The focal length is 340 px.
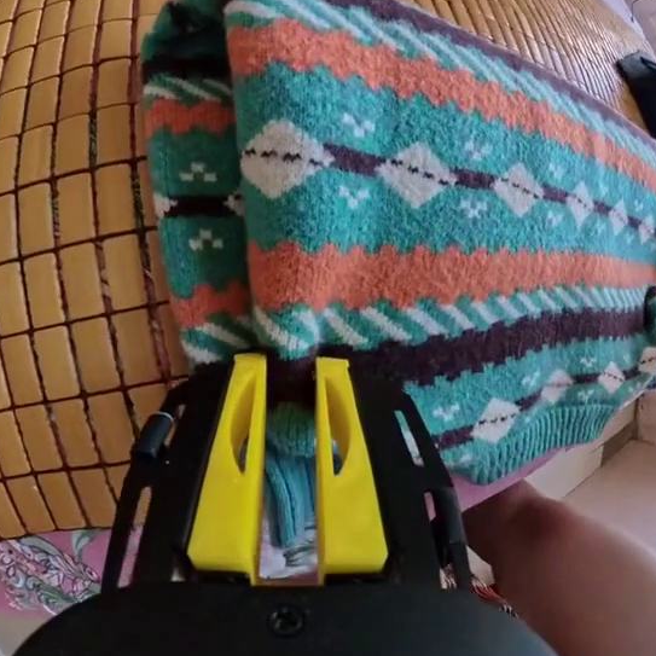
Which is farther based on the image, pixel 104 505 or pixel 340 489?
pixel 104 505

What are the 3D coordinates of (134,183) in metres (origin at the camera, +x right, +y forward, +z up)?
(-0.103, 0.157, 0.081)

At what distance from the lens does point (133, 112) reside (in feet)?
0.506

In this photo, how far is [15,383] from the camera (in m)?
0.137

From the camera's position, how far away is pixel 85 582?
0.150 m

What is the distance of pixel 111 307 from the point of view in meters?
0.156

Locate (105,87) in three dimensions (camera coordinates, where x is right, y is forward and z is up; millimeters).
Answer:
(-129, 147, 148)

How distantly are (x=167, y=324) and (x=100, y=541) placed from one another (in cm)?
14.6

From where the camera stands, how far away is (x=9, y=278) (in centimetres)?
13.4

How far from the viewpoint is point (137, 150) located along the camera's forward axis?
0.156m

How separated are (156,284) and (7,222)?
100 mm

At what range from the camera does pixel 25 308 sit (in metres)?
0.139

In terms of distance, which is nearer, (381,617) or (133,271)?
(381,617)

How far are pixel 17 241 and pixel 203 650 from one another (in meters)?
0.207

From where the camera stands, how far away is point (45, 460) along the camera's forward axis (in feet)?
0.470

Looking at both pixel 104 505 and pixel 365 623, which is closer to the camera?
pixel 365 623

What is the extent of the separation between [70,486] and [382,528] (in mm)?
190

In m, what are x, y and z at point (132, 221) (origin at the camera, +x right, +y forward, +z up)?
(-0.103, 0.158, 0.059)

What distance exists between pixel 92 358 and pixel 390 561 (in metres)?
0.171

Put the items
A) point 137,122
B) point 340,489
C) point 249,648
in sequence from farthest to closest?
point 137,122 → point 340,489 → point 249,648

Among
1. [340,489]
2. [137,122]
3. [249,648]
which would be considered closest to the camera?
[249,648]

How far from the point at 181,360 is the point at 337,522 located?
0.443 feet

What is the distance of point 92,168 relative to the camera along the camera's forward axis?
0.486ft
